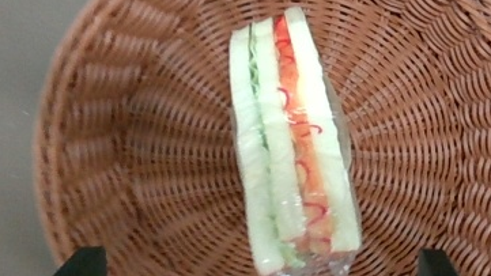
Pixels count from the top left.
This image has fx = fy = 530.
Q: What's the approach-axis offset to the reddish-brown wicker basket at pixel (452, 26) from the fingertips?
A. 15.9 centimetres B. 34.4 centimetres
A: A.
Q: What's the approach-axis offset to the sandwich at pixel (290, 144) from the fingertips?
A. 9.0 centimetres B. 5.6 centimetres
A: A.
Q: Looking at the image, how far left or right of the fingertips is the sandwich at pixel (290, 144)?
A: 0.5 centimetres to the right.
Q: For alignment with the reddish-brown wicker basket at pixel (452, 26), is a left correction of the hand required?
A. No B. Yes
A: A.
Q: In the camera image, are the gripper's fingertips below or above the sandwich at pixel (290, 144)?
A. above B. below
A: B.
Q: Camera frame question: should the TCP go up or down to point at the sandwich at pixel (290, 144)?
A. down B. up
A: B.
